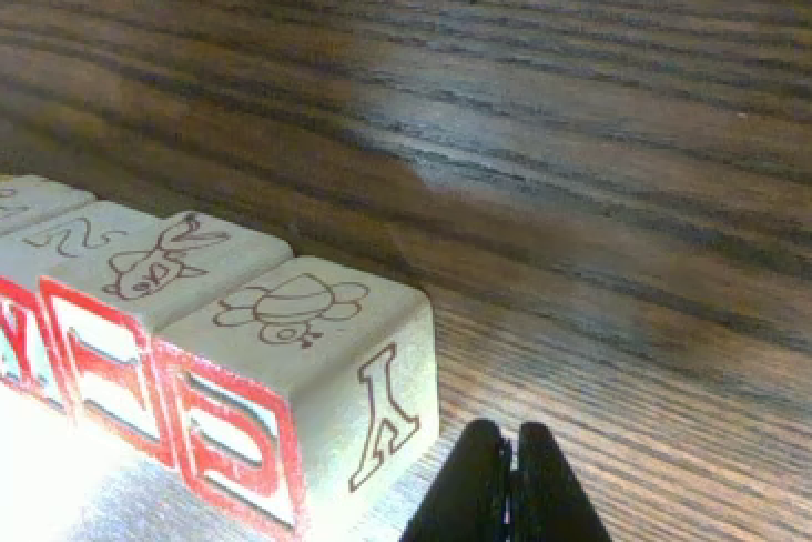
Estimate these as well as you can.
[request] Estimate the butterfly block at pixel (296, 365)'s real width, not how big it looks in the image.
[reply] 4.4 centimetres
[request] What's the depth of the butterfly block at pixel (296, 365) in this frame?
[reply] 9.8 centimetres
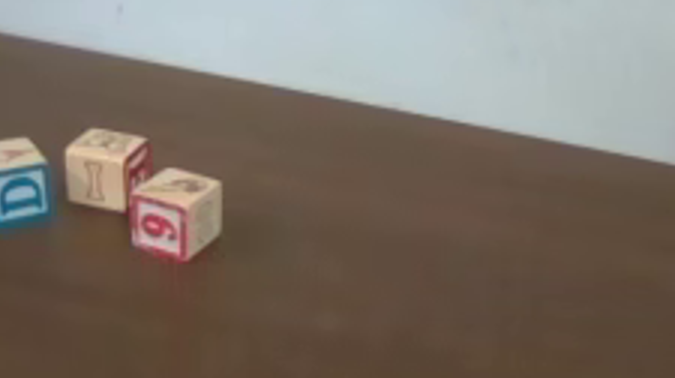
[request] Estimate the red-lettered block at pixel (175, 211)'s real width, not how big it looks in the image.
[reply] 4.1 centimetres
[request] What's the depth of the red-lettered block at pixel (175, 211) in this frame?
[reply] 44.6 centimetres
